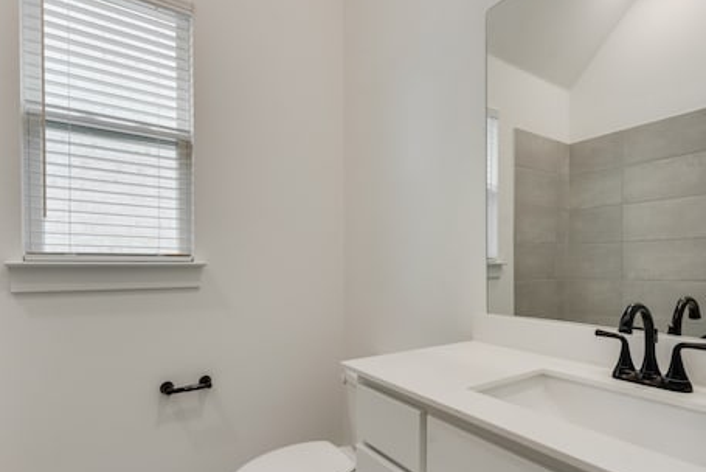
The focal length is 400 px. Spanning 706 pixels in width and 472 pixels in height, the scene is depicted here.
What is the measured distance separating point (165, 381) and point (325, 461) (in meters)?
0.75

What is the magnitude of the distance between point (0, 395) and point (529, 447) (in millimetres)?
1686

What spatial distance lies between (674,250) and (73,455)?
80.4 inches

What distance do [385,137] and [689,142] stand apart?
45.3 inches

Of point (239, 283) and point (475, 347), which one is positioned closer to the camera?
point (475, 347)

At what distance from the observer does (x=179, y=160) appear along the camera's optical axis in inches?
69.1

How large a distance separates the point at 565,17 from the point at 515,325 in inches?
37.3

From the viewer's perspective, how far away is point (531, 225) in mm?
1290

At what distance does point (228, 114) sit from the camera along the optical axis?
73.6 inches

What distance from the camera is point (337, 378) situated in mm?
2073

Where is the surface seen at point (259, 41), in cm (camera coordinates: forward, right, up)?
(197, -43, 89)

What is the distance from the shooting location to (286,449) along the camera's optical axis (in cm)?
153

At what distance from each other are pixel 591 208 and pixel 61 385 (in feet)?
6.18

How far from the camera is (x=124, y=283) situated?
160cm

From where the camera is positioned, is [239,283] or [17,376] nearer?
[17,376]

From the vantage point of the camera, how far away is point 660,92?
3.29 ft

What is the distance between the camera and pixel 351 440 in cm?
195

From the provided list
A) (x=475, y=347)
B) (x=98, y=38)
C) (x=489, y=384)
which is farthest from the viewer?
(x=98, y=38)

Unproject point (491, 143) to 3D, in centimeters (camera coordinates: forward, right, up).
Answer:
(139, 48, 31)

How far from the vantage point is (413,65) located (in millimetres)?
1715

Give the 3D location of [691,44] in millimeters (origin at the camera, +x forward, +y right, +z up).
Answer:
(952, 799, 447)

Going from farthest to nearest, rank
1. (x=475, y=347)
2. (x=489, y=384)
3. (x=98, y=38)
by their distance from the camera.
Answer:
(x=98, y=38), (x=475, y=347), (x=489, y=384)

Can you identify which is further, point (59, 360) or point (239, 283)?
point (239, 283)
